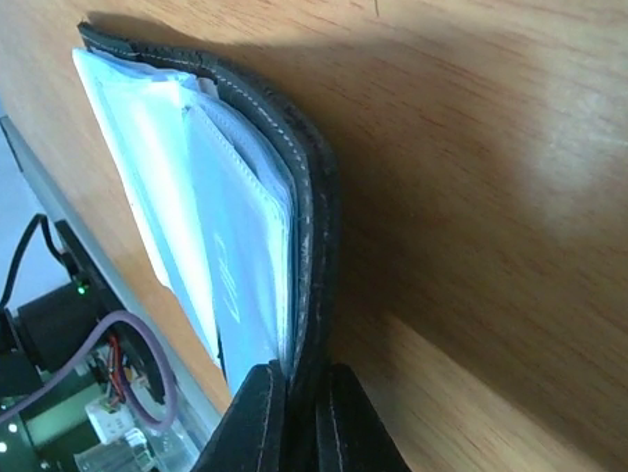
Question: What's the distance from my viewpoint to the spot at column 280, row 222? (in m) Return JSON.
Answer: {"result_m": 0.093}

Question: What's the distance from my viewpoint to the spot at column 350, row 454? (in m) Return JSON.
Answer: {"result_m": 0.063}

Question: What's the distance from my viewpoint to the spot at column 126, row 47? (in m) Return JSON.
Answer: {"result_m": 0.145}

